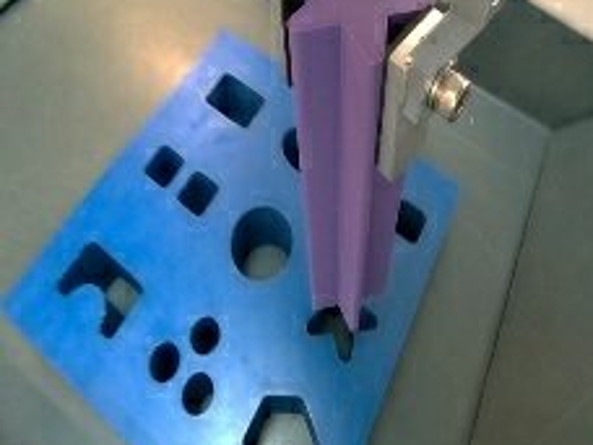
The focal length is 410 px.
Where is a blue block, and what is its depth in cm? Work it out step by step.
Position in the image: (157, 274)
Edge pixels: (107, 173), (383, 394)
Apparent size = sqrt((383 - 107)^2 + (394 - 173)^2) = 354 px
Actual size ≈ 22.9 cm
Depth = focal length * actual size / apparent size = 410 * 22.9 / 354 = 26.5 cm
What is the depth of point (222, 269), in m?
0.277
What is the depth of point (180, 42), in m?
0.423
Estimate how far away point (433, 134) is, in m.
0.395
